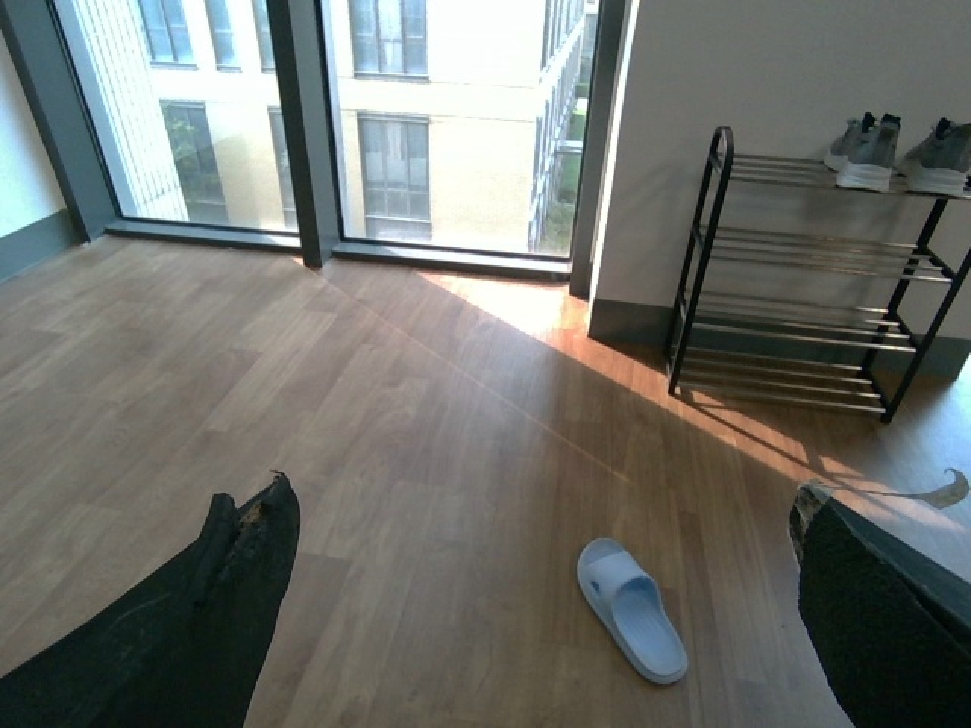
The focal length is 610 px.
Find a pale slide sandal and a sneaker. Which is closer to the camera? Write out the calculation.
Pale slide sandal: pixel (618, 590), depth: about 86.0 cm
Sneaker: pixel (868, 167), depth: about 108.8 cm
Compare the depths: 86.0 < 108.8
Closer: pale slide sandal
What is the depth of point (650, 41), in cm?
114.8
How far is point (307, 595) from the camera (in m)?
0.881
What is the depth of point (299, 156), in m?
1.669
